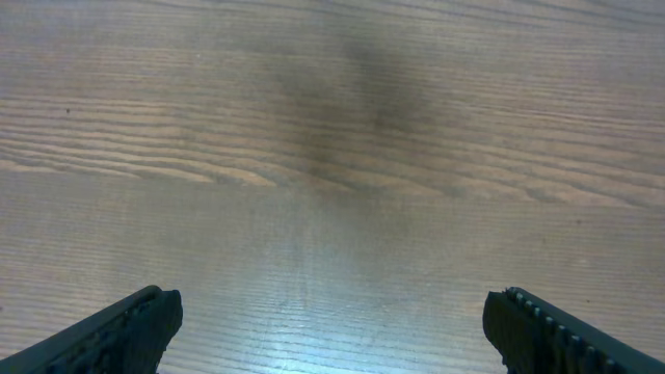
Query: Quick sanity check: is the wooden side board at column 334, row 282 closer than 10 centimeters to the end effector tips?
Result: no
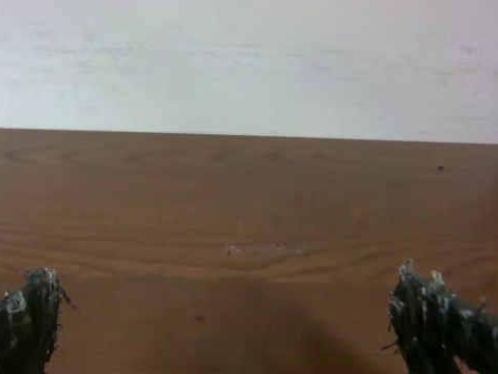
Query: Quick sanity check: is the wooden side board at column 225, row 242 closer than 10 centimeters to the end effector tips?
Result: no
